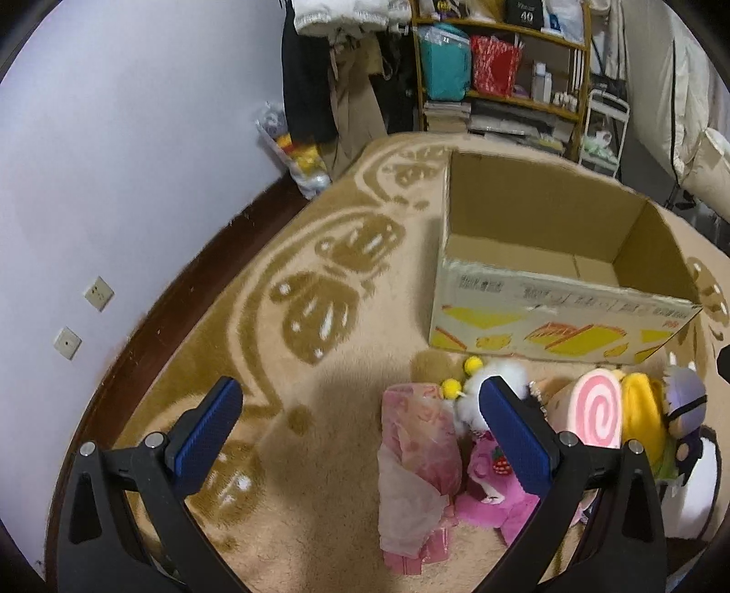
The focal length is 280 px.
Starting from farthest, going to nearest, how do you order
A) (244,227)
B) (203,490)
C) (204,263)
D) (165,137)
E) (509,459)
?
(244,227)
(204,263)
(165,137)
(203,490)
(509,459)

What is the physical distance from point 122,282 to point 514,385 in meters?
1.043

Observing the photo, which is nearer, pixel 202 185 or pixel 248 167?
pixel 202 185

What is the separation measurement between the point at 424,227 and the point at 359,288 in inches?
4.62

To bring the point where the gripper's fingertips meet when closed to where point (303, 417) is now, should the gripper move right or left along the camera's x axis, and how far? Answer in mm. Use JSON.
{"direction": "left", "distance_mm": 45}

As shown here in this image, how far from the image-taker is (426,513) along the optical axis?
0.130 metres

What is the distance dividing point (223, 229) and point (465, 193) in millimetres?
1033

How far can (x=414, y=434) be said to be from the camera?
16.7 centimetres

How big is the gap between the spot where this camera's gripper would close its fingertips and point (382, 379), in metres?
0.095

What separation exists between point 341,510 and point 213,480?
11.7cm

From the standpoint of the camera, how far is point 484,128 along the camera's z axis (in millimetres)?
925

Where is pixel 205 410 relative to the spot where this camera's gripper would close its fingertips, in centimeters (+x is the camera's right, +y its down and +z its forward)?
(-5.0, 0.2, -5.5)

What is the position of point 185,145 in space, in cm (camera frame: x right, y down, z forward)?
(-60.9, -52.9, 73.2)

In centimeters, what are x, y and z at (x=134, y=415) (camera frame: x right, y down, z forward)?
(-25.9, 13.5, 22.2)

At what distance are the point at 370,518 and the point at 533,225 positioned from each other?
1.018 feet

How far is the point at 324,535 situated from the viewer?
0.471 feet

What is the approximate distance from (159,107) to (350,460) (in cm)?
105.1

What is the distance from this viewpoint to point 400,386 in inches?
7.85

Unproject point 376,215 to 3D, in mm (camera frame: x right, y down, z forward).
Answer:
(20, -107, 360)

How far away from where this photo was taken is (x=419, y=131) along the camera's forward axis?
1044 millimetres

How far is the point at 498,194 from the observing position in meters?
0.240

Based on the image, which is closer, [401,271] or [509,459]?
[509,459]

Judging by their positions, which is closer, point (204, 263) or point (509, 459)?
point (509, 459)

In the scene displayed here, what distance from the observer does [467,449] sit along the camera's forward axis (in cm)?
17.5

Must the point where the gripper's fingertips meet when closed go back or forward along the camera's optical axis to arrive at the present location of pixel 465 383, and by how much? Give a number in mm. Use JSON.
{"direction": "forward", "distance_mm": 59}

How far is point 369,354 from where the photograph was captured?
0.234m

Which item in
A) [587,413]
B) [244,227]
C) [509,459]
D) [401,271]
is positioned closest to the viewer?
[509,459]
